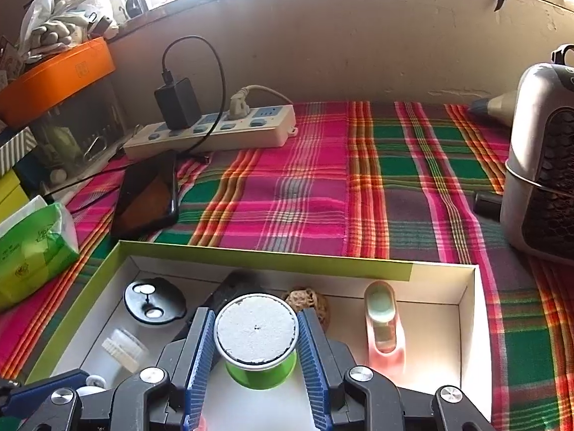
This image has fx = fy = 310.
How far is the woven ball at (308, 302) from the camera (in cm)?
16.5
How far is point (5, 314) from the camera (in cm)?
24.9
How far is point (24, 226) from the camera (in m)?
0.256
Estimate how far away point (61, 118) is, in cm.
42.0
